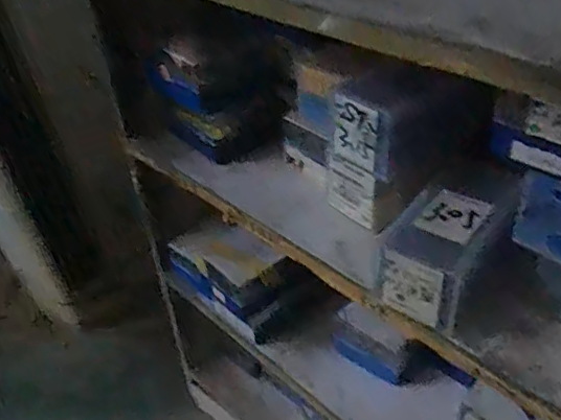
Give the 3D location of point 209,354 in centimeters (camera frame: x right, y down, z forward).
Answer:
(-10.4, 21.4, 85.3)

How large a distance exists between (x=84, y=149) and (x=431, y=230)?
0.581 m

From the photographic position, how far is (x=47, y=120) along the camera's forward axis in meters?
0.780

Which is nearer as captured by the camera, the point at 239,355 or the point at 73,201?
the point at 239,355

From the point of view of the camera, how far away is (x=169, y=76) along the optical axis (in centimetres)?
57.8

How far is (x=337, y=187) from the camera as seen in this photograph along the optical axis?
19.33 inches

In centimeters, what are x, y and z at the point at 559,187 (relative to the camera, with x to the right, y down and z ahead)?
(15.4, -1.2, 32.9)

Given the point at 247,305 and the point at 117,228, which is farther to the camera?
the point at 117,228

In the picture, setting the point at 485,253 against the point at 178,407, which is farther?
the point at 178,407

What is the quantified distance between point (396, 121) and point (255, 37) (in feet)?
0.700

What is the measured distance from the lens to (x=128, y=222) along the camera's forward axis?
1018 mm

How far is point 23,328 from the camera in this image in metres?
1.077

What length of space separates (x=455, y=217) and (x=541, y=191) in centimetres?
7.0

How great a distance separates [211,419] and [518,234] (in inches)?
25.02

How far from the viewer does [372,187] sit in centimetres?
44.4

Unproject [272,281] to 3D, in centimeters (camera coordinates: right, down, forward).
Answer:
(-0.8, 7.1, 57.9)

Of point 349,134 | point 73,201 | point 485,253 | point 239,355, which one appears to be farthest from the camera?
point 73,201

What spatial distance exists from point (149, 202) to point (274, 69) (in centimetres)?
43.1

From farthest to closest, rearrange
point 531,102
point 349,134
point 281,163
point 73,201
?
point 73,201
point 281,163
point 349,134
point 531,102

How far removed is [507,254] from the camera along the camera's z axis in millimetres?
401

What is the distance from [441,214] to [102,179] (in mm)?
635

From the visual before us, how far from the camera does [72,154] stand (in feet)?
2.777

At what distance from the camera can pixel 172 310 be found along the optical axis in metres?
0.865
